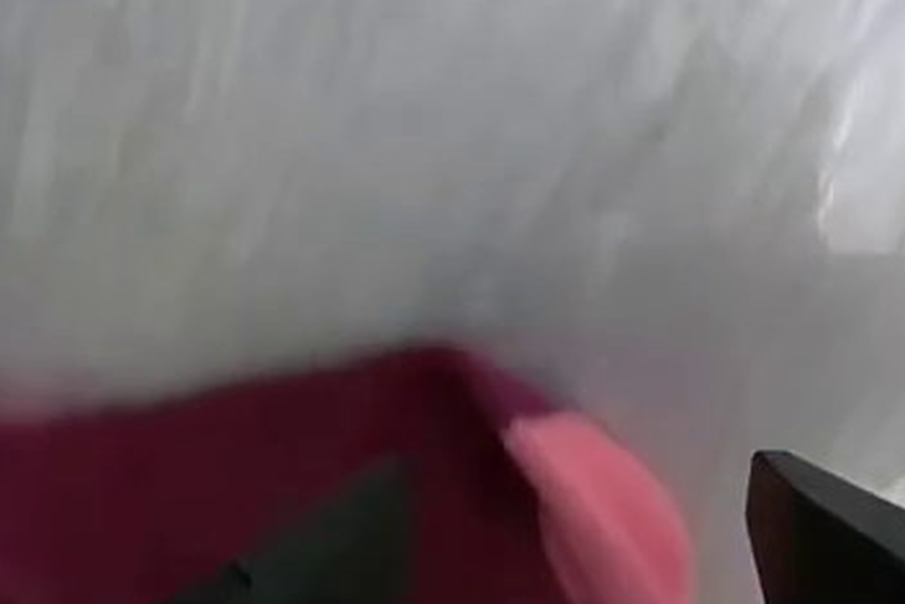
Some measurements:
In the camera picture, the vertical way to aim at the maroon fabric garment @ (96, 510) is down.
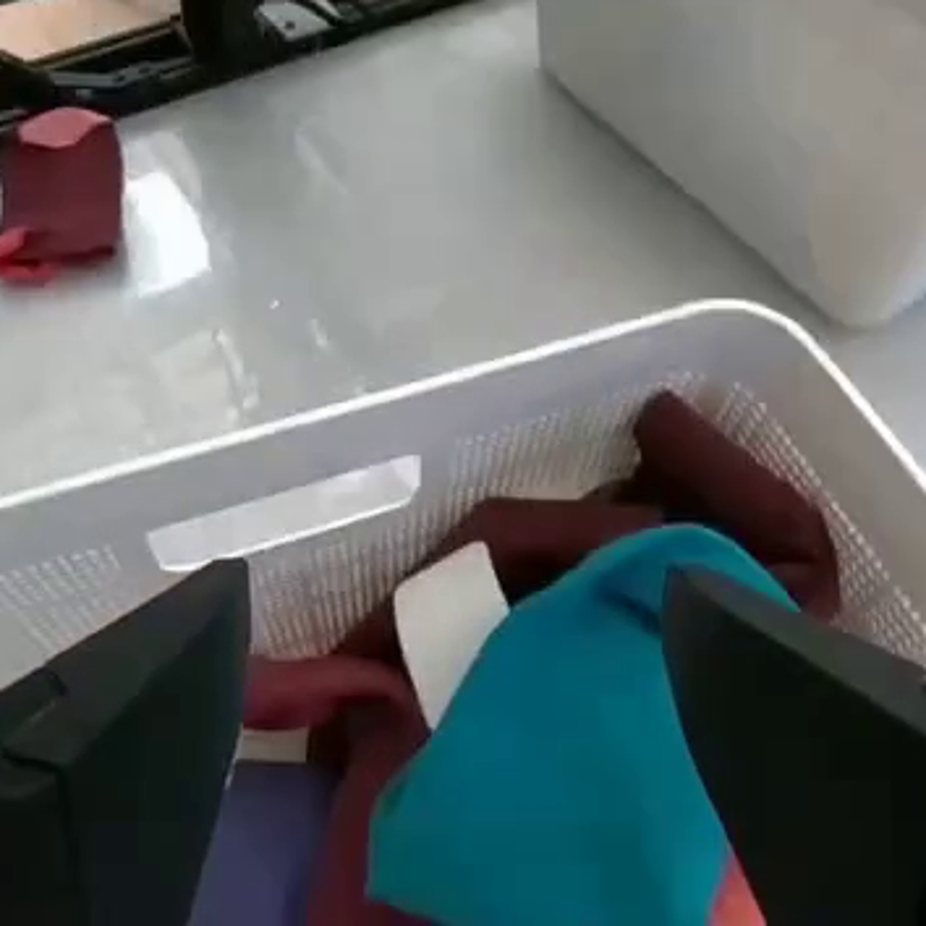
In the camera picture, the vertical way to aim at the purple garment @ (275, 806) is down.
